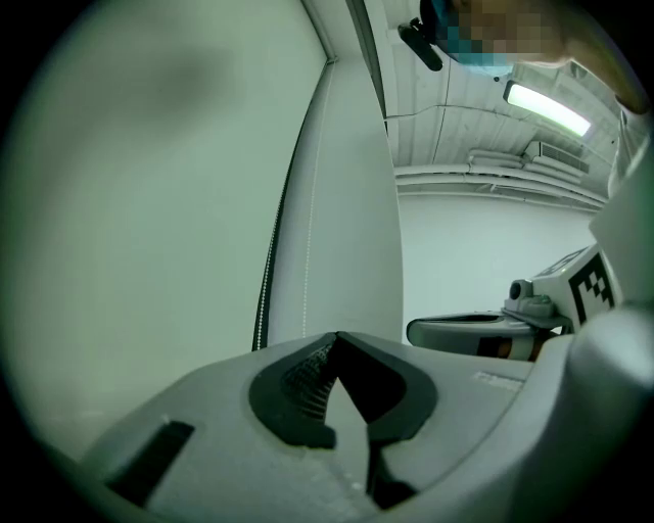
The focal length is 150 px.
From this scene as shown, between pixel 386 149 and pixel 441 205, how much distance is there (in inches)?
73.47

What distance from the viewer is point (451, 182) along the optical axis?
1.31 metres

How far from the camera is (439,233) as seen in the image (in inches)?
60.51

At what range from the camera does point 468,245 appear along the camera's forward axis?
4.605 ft

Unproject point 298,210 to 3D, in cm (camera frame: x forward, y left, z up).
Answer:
(29.7, 6.0, 9.8)

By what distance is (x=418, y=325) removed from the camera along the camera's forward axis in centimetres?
11.3

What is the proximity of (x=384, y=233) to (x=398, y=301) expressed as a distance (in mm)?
106

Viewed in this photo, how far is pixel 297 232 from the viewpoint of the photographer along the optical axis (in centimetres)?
28.6

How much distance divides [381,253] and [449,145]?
1999 millimetres

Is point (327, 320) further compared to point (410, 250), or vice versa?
point (410, 250)

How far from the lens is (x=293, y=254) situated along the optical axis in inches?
10.89

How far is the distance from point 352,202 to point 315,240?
9.4 cm

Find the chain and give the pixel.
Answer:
(267, 277)

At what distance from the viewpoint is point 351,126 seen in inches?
12.32

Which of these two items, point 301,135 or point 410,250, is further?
point 410,250

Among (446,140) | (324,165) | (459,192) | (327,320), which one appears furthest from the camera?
(459,192)

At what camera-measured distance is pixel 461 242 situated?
1.44 m

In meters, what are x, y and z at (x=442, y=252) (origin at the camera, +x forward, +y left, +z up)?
(1.492, -1.270, 0.080)
